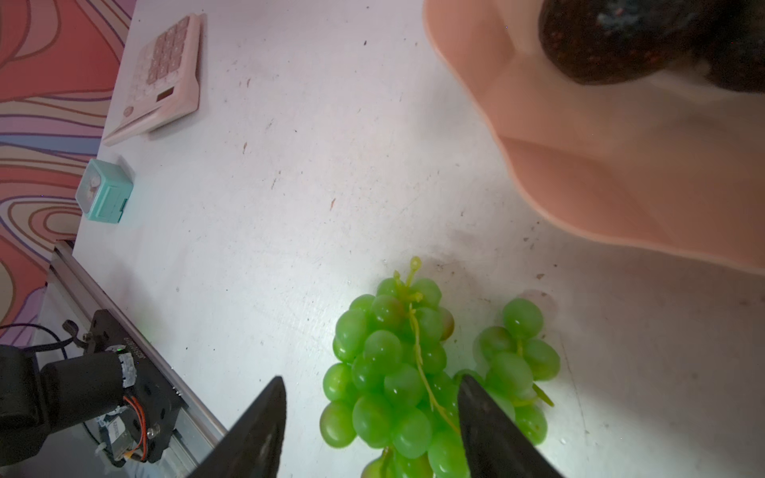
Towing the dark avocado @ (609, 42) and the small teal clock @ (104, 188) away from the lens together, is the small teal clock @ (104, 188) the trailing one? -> No
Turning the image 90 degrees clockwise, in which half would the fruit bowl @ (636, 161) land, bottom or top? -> Bottom
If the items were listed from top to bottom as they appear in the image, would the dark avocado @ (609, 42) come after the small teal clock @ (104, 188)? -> No
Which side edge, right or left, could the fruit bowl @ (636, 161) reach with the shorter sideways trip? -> Right
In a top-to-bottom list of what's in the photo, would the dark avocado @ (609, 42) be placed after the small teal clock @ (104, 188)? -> No
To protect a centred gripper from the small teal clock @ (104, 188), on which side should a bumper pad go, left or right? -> Left
